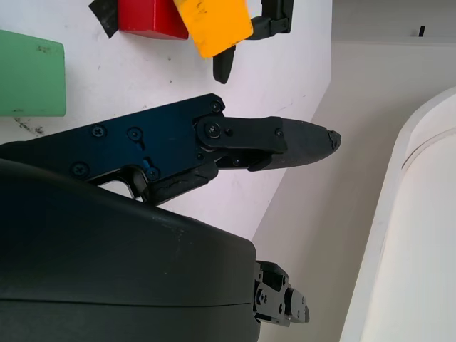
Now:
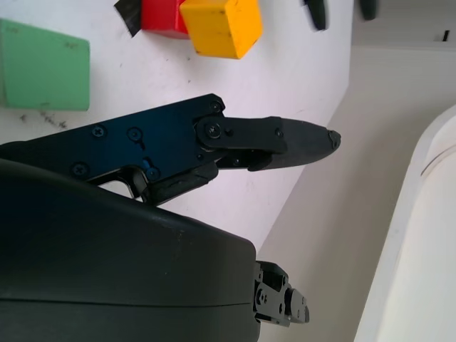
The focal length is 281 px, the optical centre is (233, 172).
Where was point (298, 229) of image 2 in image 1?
[285, 224]
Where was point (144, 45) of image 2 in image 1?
[122, 46]
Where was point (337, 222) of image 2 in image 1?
[323, 216]
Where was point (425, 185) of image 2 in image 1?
[405, 177]
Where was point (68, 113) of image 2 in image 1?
[43, 119]
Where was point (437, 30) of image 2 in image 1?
[414, 26]
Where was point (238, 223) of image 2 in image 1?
[225, 222]
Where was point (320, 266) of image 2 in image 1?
[307, 260]
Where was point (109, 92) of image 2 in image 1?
[87, 96]
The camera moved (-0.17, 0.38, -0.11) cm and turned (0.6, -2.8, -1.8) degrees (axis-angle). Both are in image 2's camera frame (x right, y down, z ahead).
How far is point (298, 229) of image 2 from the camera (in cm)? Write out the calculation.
In image 1: (285, 224)
Lens distortion: small
Corrected for the turn = (285, 224) rotated by (-0.6, 2.8, 1.8) degrees = (298, 229)
Parallax in x = 298 - 298 = 0 px, too small to triangulate
Depth by eye ≈ 103.8 cm
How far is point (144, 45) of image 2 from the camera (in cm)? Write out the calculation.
In image 1: (122, 46)
Lens distortion: small
Corrected for the turn = (122, 46) rotated by (-0.6, 2.8, 1.8) degrees = (142, 49)
Parallax in y = 49 - 45 = 4 px, too small to triangulate
Depth by eye ≈ 27.1 cm
